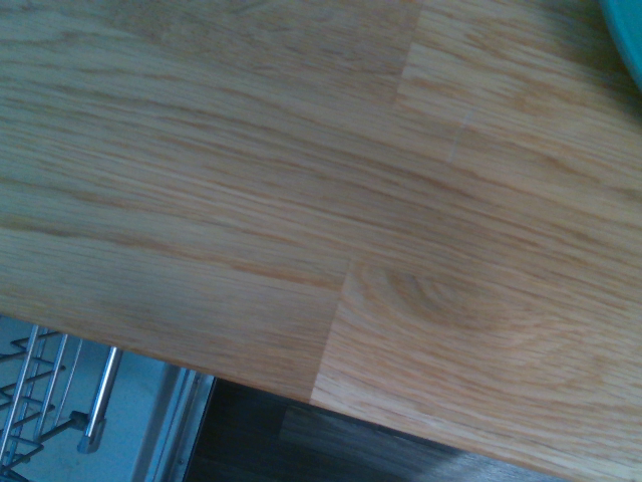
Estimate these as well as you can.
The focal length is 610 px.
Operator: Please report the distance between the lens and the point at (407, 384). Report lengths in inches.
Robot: 8.9
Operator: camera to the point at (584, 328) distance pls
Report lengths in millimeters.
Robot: 226
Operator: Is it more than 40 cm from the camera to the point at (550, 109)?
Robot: No.
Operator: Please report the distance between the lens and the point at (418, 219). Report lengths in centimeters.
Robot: 22.6
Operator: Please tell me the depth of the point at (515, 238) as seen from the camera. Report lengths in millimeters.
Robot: 226
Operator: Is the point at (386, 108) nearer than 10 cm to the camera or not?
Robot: No.
